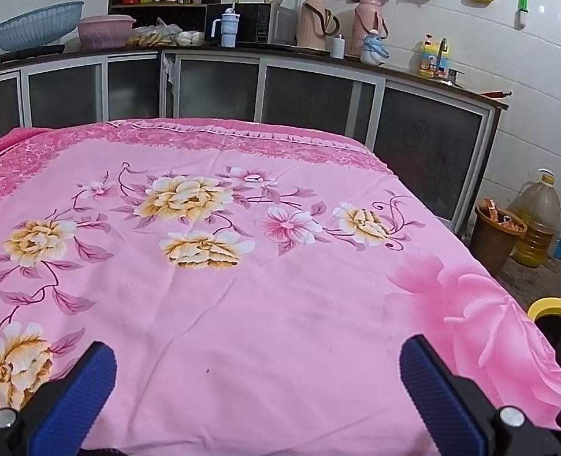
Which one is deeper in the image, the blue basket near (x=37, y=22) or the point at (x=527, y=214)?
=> point at (x=527, y=214)
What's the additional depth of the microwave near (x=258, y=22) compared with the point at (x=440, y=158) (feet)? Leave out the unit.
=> 1.1
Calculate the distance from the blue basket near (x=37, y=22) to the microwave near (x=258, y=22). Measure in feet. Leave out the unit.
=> 3.8
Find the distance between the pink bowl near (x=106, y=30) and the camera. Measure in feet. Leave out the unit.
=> 5.2
